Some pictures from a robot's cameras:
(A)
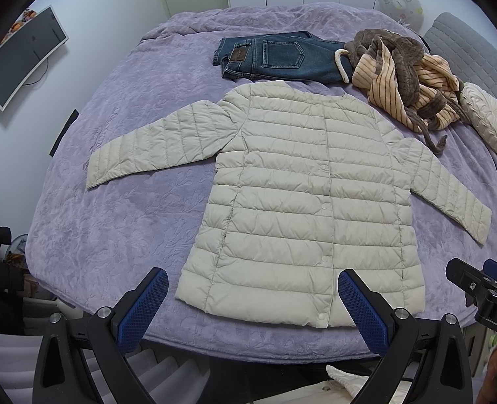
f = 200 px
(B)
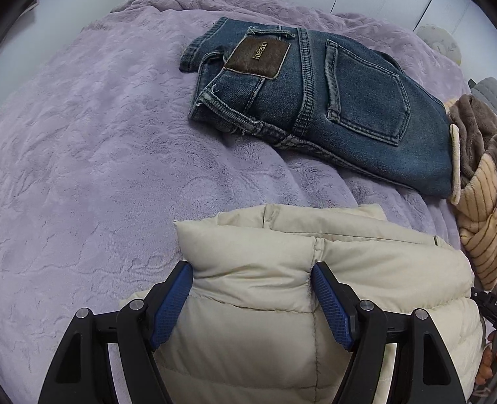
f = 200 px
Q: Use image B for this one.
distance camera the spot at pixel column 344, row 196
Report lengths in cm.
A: 16.6 centimeters
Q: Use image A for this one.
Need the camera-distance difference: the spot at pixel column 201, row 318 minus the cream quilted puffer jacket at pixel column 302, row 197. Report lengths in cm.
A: -6.0 centimeters
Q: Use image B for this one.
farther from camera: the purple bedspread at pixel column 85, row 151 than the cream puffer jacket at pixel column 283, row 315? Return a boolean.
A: True
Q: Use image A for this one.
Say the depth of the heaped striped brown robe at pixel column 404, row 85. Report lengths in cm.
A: 36.5 centimeters
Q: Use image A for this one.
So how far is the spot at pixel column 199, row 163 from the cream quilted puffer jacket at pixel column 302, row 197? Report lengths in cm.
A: 22.4 centimeters
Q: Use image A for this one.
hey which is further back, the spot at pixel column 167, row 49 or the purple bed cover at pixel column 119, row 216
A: The spot at pixel column 167, row 49
